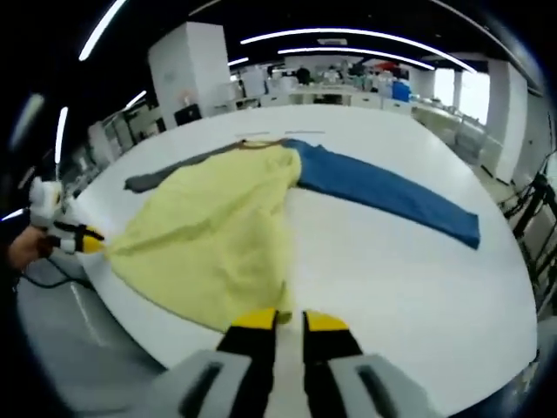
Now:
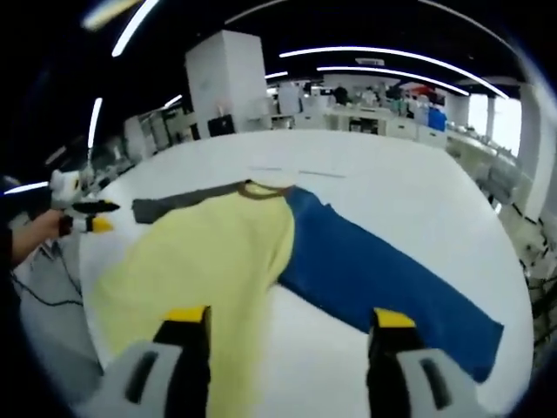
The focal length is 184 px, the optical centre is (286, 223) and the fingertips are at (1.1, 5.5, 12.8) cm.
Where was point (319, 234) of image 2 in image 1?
[319, 160]
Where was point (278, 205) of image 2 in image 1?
[279, 149]
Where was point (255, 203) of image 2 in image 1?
[257, 151]
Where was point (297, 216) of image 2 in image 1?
[297, 152]
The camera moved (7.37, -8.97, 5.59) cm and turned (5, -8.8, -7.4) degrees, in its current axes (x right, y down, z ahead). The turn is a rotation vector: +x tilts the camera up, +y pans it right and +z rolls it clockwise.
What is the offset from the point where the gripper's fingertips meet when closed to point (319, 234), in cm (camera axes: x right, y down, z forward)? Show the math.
In image 1: (319, 160)
Lens distortion: too large to triangulate
Estimated depth: about 25.1 cm
Right of the camera: about 4.7 cm
Down from the camera: about 1.6 cm
Offset = (right, down, depth) - fingertips = (4.7, 1.6, 25.1) - (1.1, 5.5, 12.8) = (3.6, -3.9, 12.3) cm
Between the fingers? no
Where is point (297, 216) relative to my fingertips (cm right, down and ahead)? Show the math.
In image 1: (297, 152)
Lens distortion: too large to triangulate
Estimated depth: about 28.2 cm
Right of the camera = (x - centre x) * depth / focal length = (297 - 286) * 28.2 / 184 = 1.7 cm
Down from the camera = (y - centre y) * depth / focal length = (216 - 223) * 28.2 / 184 = -1.1 cm
Offset = (right, down, depth) - fingertips = (1.7, -1.1, 28.2) - (1.1, 5.5, 12.8) = (0.6, -6.6, 15.4) cm
Between the fingers? no
